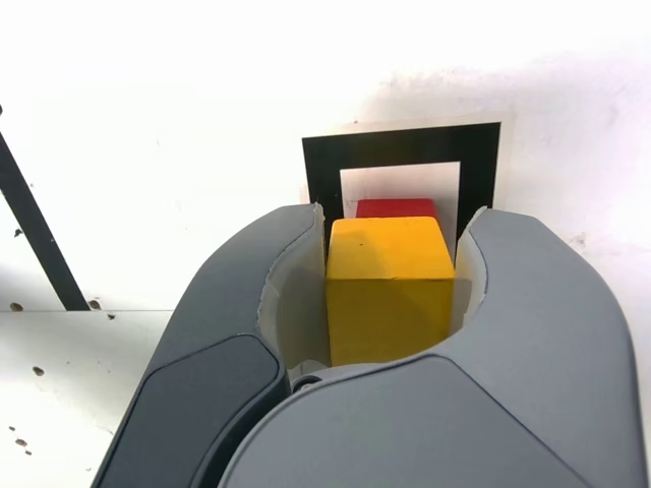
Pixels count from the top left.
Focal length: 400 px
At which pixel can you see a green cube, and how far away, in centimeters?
can't see any green cube
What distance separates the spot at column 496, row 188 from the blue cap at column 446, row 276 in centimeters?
no blue cap in view
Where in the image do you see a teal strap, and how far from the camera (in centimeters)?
no teal strap in this image
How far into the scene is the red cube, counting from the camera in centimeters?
20.5 cm
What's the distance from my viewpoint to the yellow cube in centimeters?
12.1 cm
